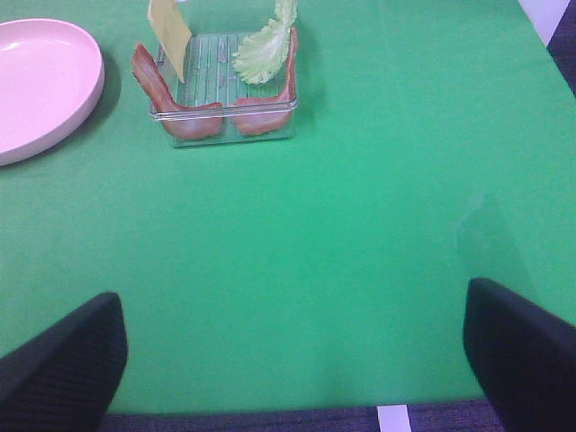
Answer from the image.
(1) Homework: in the wrist camera image, how far above or below the gripper axis is the cheese slice at (171, 29)? (in cm) Round it.
Solution: up 7 centimetres
(2) remaining end effector advance to the bacon at (145, 69)? (in cm) Round it.
Solution: 31 centimetres
(3) The gripper must shift which way to line up with the cheese slice at (171, 29), left or right?
Solution: left
(4) How far above or below the gripper's pointing line does the bacon at (145, 69) sit in the in-hand camera? (in cm) Round it.
Solution: up 4 centimetres
(5) With respect to the gripper, is the bacon at (145, 69) located on the left or on the right?
Solution: left
(6) Determine if the end effector, advanced 20 centimetres along its pointing direction, would still be short of the cheese slice at (171, 29).
Solution: yes
